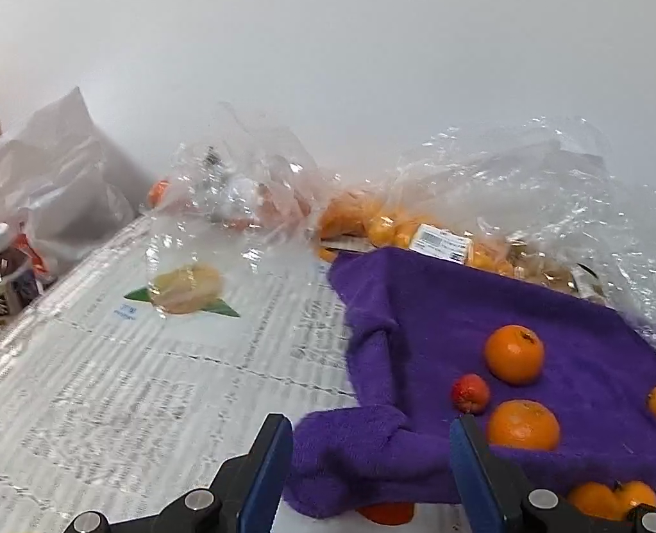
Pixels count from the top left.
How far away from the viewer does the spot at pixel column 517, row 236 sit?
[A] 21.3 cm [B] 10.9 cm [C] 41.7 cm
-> [C]
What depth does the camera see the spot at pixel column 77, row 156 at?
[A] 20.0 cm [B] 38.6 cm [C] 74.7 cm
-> [B]
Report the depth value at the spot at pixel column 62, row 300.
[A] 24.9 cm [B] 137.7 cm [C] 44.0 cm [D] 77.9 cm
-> [A]
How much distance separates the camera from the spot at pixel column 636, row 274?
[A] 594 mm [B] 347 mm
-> [B]
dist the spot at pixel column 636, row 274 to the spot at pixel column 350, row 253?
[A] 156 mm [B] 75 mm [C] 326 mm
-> [C]
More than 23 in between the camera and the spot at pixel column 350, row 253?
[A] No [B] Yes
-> [A]
